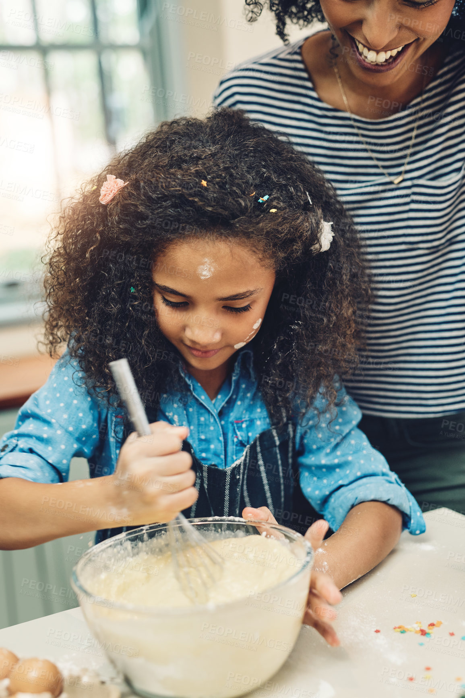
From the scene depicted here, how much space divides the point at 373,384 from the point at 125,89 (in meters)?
2.16

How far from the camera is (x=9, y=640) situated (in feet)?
2.33

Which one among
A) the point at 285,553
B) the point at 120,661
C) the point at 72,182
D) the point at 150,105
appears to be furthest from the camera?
the point at 150,105

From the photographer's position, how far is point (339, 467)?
1.05 m

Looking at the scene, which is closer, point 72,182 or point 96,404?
point 96,404

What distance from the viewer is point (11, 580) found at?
1848 millimetres

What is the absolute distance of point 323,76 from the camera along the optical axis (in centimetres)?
121

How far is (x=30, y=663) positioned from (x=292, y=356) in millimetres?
632

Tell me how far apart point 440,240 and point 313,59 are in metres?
0.45

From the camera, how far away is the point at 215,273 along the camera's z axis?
0.84m

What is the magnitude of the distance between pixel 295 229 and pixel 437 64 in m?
0.54

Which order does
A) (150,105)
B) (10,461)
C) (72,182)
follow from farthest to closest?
1. (150,105)
2. (72,182)
3. (10,461)

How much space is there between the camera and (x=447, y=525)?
3.35 ft

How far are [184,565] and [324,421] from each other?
44cm

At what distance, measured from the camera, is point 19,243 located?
8.75 feet

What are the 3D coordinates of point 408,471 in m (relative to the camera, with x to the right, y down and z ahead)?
(0.38, 0.26, 1.28)

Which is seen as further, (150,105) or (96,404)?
(150,105)

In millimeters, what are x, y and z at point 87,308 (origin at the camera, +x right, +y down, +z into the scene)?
(-246, -69, 1010)

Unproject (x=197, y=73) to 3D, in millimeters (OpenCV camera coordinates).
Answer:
(-150, -1193, 2596)

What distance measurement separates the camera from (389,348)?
124 centimetres

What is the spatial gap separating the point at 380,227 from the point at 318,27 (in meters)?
1.47

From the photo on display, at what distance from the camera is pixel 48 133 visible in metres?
2.62

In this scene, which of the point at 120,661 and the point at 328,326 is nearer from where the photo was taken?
the point at 120,661
